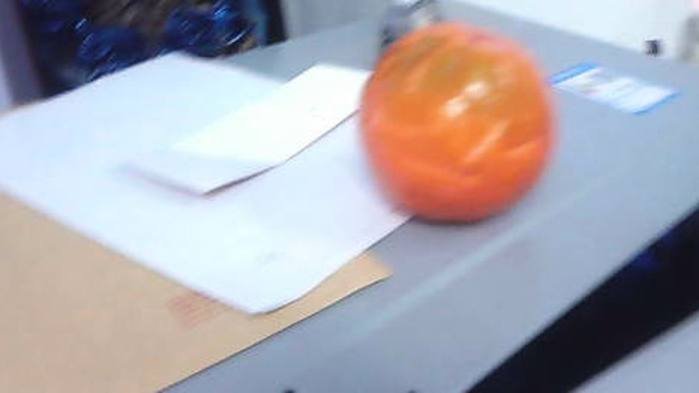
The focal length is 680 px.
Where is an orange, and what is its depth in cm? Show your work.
Location: (453, 122)
Endpoints: (456, 23), (456, 221)
Size in pixels = 221 − 23 = 198 px
Actual size ≈ 7.3 cm
Depth = focal length × actual size ÷ size in pixels = 680 × 7.3 ÷ 198 = 25.1 cm
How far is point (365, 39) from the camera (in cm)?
45.8
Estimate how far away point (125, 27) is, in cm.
53.2
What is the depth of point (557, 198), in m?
0.28
